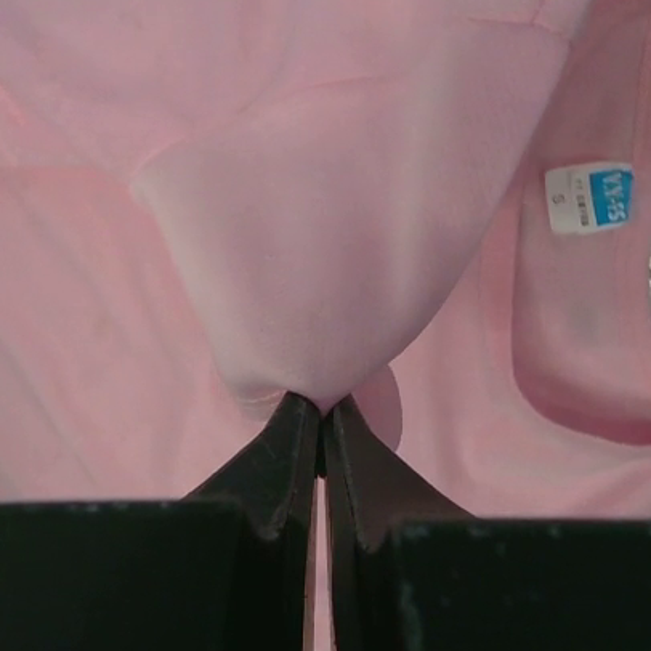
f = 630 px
Query: To get to the small blue tag near 611,185, must the pink cloth near 173,307 move right or left in the picture?
Result: Right
Query: Hey, in this wrist-cam shot, is the small blue tag near 611,185 down or up from the pink cloth near 173,307?
Result: Up
Query: Is the small blue tag near 611,185 more than 3 cm wide from edge to edge? Write 1 for yes and 0 for no.
Result: 0
